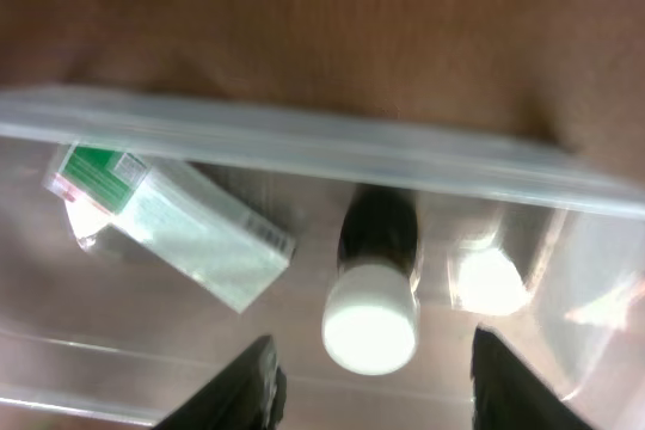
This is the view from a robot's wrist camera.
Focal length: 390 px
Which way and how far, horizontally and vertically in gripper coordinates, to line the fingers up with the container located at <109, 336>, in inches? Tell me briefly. Move the gripper 7.5 inches left and 5.3 inches down.
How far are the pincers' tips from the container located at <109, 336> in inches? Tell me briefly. Distance is 10.9 inches.
